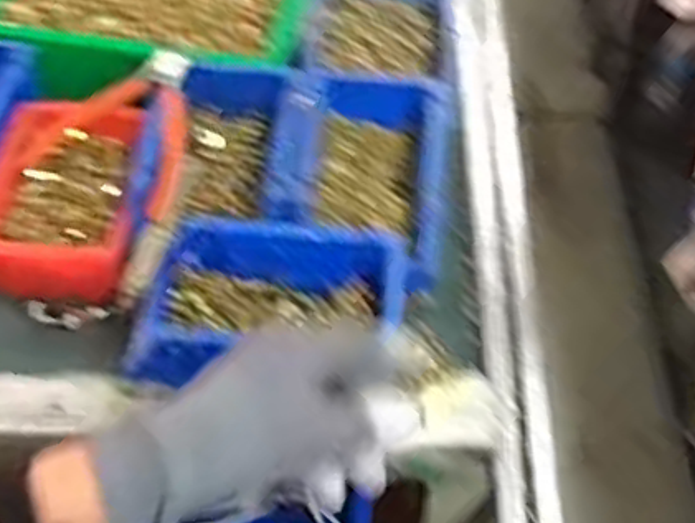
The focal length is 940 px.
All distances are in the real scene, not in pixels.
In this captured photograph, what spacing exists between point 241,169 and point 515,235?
21.6 cm

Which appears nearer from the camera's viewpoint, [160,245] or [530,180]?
[160,245]

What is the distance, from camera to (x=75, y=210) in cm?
67.6

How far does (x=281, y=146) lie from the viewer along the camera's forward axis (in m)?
0.659

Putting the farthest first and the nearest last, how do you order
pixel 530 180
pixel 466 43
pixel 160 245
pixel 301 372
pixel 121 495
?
1. pixel 466 43
2. pixel 530 180
3. pixel 160 245
4. pixel 301 372
5. pixel 121 495

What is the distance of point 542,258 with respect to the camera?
71.3 centimetres

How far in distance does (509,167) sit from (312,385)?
40.3cm

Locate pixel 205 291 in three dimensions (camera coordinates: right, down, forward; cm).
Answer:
(-9.0, 1.9, 60.8)

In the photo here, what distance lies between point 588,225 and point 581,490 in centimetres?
20.3

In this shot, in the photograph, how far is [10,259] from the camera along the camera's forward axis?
613 millimetres

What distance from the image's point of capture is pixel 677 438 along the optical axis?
0.613 metres

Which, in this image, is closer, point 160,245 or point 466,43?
point 160,245

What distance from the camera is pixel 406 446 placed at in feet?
1.873

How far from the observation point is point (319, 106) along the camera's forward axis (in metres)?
0.677

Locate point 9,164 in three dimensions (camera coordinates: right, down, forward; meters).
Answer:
(-0.234, -0.067, 0.671)

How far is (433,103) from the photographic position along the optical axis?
2.269 feet

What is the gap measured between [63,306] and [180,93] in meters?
0.170

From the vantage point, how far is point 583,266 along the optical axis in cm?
68.8

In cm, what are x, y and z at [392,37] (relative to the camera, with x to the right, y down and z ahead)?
(3.7, -18.6, 79.0)

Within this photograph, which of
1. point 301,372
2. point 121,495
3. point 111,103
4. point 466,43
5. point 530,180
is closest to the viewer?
point 121,495

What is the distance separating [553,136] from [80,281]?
40.1 cm

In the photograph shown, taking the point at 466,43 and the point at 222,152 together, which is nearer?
the point at 222,152

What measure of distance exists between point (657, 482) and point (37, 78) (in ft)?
1.699
